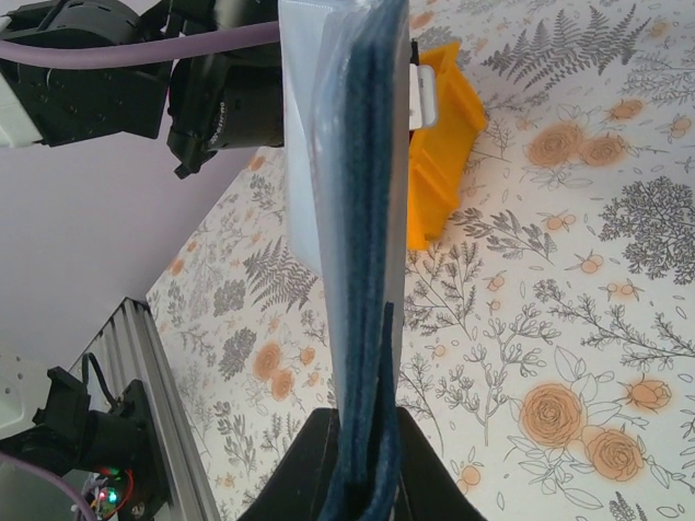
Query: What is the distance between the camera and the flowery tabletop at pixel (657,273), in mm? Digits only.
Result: 289
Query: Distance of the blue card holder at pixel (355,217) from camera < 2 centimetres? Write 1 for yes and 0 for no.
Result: 0
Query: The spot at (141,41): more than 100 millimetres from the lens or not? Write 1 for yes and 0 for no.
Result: 1
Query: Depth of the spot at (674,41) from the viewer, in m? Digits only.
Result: 0.360
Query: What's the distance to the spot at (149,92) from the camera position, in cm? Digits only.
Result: 25.5
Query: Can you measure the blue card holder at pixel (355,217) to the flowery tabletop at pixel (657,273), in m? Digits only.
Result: 0.301
